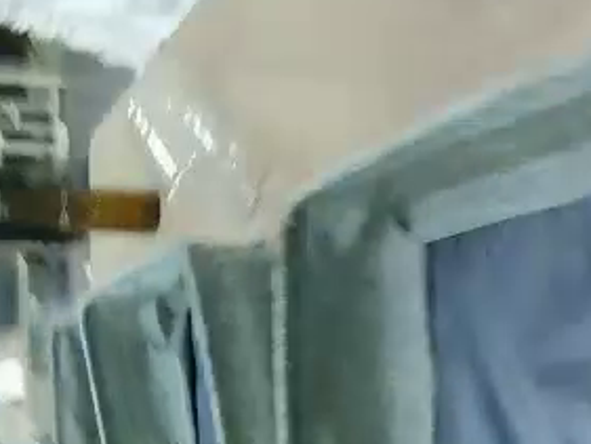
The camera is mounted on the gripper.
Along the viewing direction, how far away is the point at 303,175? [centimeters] ~60.2 cm
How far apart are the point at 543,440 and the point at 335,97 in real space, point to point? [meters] ~0.303 m
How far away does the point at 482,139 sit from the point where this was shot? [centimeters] ~34.7 cm
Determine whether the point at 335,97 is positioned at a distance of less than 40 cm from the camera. No
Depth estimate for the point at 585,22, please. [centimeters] ~35.9 cm
